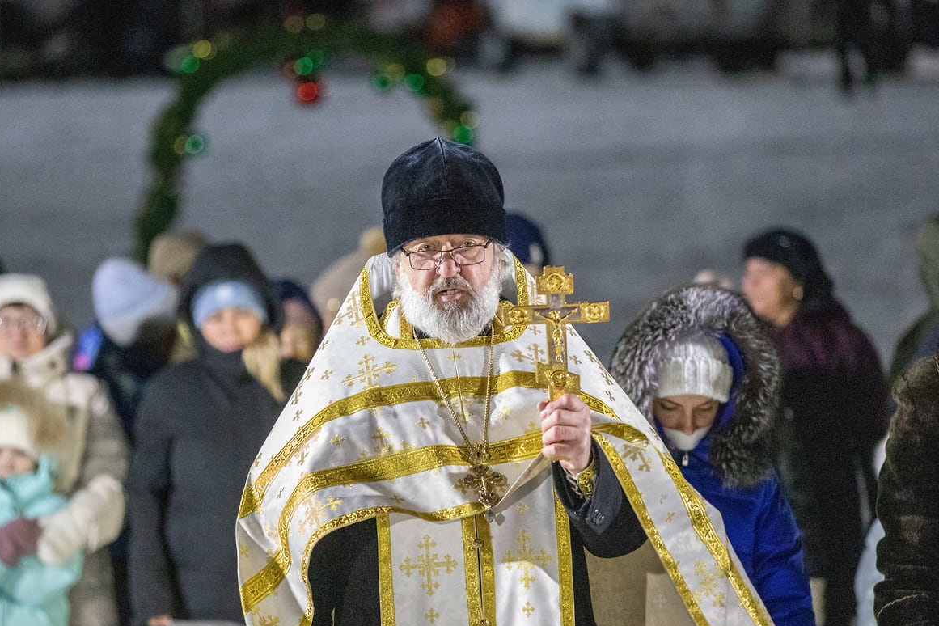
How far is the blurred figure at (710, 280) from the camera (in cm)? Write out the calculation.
Edge pixels: (691, 279), (733, 286)
Physical size ≈ 18.0 cm
Size in the image = sqrt((733 - 691)^2 + (286 - 279)^2) = 43 px
Focal length ≈ 2810 px
Depth = focal length * physical size / size in the image = 2810 * 18.0 / 43 = 1176.3 cm
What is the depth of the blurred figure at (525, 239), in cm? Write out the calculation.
Edge pixels: (506, 212), (550, 263)
Physical size ≈ 27.8 cm
Size in the image = sqrt((550 - 506)^2 + (263 - 212)^2) = 67 px
Depth = focal length * physical size / size in the image = 2810 * 27.8 / 67 = 1165.9 cm
